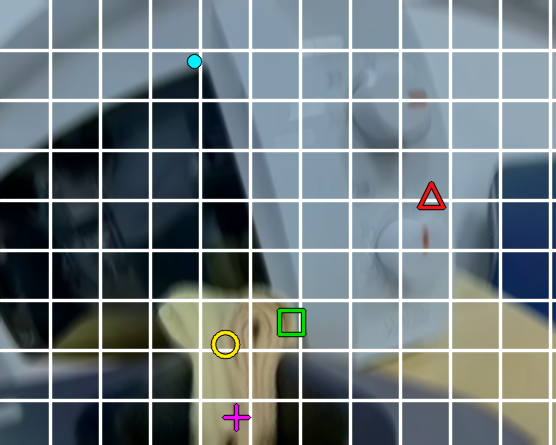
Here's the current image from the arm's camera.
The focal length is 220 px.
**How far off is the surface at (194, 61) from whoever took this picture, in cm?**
Approximately 9.8 centimetres.

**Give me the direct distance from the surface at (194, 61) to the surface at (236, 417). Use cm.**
Approximately 16.0 centimetres.

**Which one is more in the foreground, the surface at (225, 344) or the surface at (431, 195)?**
The surface at (225, 344).

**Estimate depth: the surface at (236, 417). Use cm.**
Approximately 6.2 centimetres.

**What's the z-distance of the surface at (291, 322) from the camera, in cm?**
Approximately 8.2 centimetres.

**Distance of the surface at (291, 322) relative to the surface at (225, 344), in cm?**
Approximately 2.6 centimetres.

